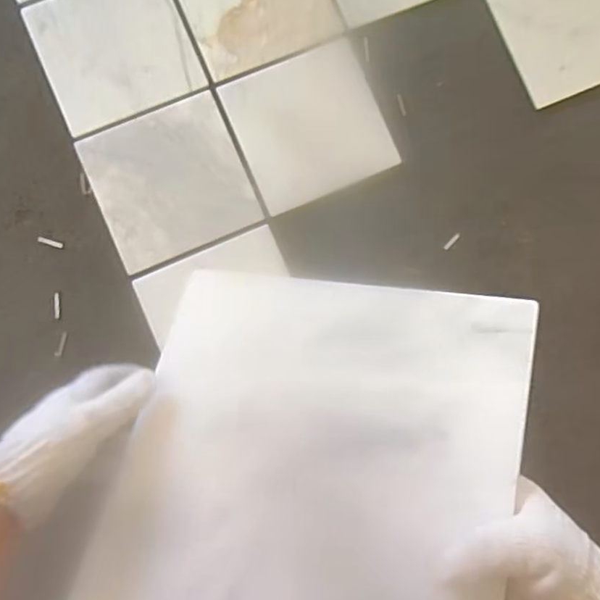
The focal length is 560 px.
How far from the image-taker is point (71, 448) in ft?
1.402

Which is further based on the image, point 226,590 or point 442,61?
point 442,61

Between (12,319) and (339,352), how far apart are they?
0.919 metres

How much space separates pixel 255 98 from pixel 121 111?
273mm

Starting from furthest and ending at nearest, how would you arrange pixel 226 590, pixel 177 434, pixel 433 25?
pixel 433 25 > pixel 177 434 > pixel 226 590

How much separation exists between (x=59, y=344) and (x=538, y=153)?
3.588 ft

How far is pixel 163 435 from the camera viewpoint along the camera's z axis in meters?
0.470

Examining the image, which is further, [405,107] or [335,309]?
[405,107]

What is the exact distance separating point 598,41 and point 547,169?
0.966 ft

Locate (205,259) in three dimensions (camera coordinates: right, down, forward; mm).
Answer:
(-190, -85, 1187)

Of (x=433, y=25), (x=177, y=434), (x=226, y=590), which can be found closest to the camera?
(x=226, y=590)

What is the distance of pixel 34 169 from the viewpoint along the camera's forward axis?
1190mm

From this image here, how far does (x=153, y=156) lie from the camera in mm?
1184

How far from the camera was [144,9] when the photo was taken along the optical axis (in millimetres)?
1175

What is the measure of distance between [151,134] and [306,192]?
1.102ft

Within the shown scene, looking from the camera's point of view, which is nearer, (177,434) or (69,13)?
(177,434)

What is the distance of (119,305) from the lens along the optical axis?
117.3cm

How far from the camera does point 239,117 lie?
3.862 ft

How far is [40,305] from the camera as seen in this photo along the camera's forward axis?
117.7cm

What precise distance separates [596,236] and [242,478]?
3.743 ft

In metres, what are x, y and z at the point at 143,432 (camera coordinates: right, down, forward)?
(-0.123, 0.104, 0.476)

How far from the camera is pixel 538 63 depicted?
117.7cm

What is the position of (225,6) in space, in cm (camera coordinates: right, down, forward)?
(-15.5, -62.5, 118.9)
